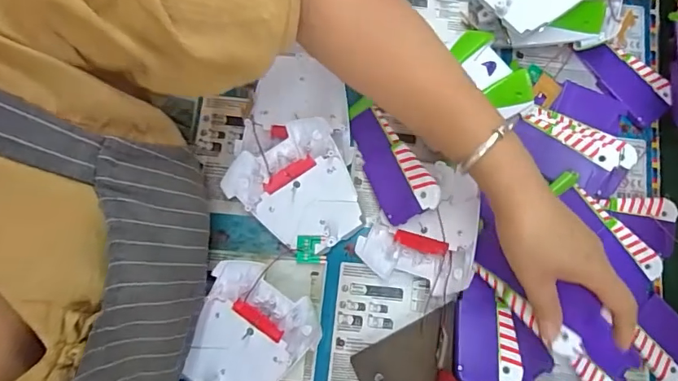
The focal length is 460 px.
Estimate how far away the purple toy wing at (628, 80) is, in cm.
45.7
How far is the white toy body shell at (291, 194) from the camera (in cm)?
41.5
